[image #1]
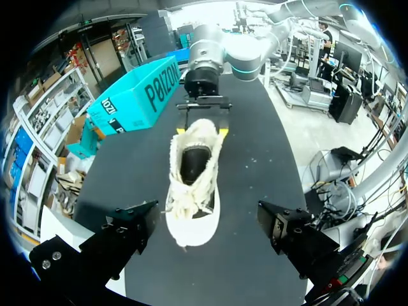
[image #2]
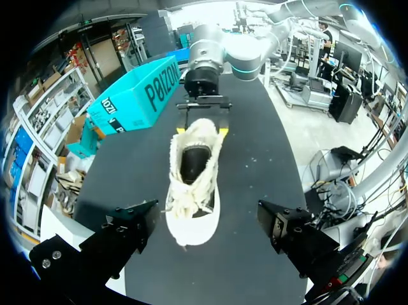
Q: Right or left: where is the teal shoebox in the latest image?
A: left
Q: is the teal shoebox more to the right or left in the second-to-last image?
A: left
